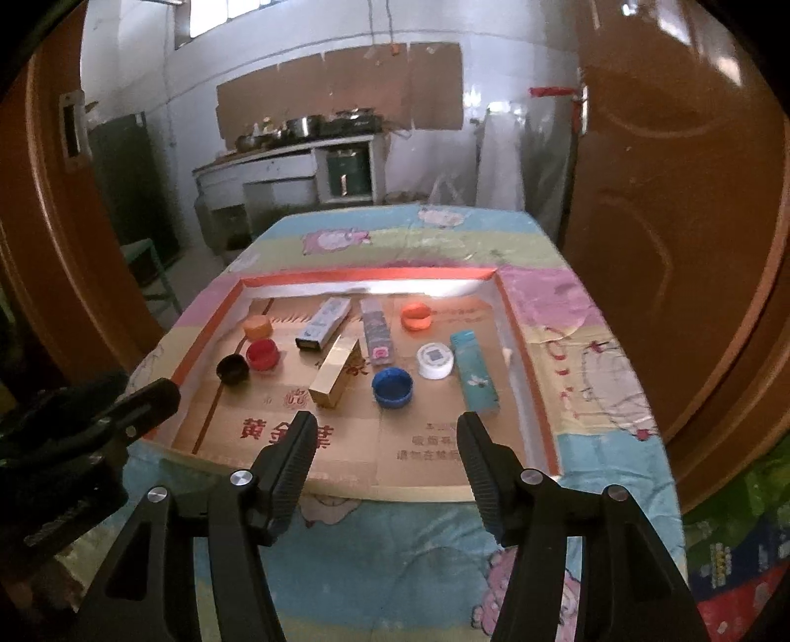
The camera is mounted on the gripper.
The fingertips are 8cm off the table.
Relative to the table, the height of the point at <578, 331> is 0cm.
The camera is 19cm above the table.
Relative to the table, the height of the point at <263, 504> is 11cm.
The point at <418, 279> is 2cm above the table.
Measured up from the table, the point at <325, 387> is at 2cm.
